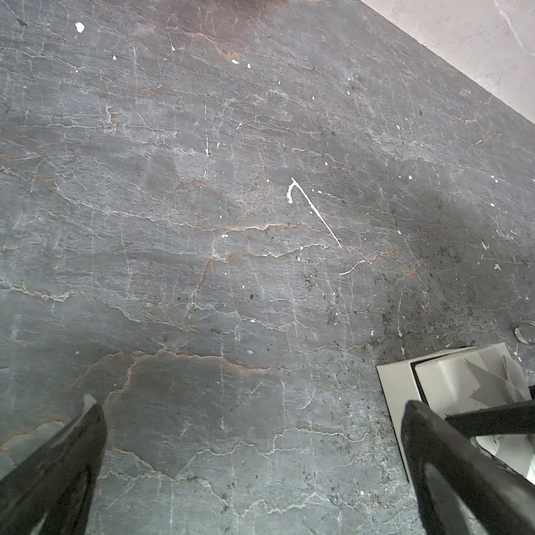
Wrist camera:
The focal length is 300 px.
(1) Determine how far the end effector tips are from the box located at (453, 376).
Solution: The gap is 146 millimeters.
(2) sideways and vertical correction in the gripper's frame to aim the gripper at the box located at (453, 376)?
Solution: Shift 118 millimeters right and 53 millimeters down.
